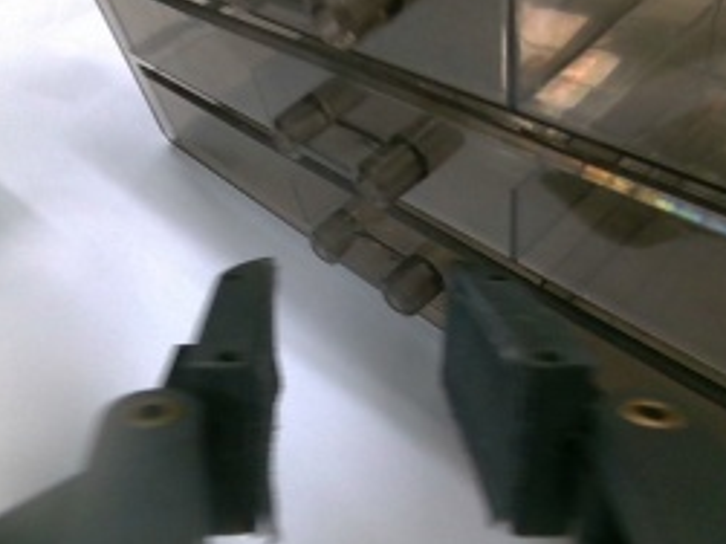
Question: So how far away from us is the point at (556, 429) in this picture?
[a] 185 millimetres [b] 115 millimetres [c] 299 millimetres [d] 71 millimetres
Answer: d

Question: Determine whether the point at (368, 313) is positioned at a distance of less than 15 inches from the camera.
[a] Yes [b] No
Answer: a

